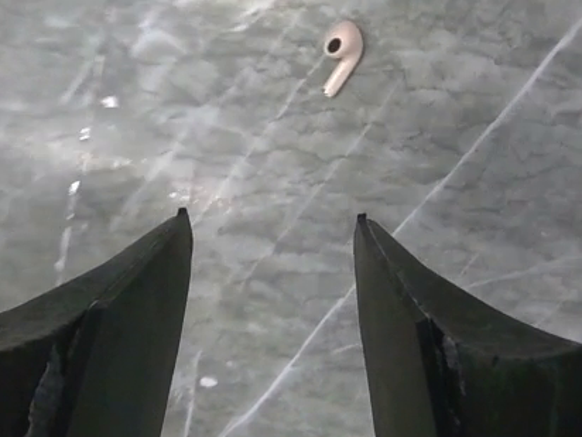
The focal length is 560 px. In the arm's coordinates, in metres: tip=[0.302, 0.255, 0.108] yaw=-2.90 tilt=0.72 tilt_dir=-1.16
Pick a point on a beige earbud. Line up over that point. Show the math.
Beige earbud: at (343, 44)
Going straight down, the gripper lands at: (313, 165)
Gap right in the image ≈ 0.013 m
Gap up in the image ≈ 0.052 m
Image right, in the arm's axes = (cos(yaw), sin(yaw)) = (cos(-2.90), sin(-2.90)) = (-0.971, -0.239)
Image up, in the arm's axes = (-sin(yaw), cos(yaw)) = (0.239, -0.971)
Move = gap right * image right + gap up * image up = 0.013 * (-0.971, -0.239) + 0.052 * (0.239, -0.971) = (0.000, -0.054) m
Target = tip + move = (0.302, 0.255) + (0.000, -0.054) = (0.302, 0.201) m
Distance to move = sqrt(0.000^2 + (-0.054)^2) = 0.054 m
Lined up already (within 0.02 m)? 0.054 >= 0.02, so no
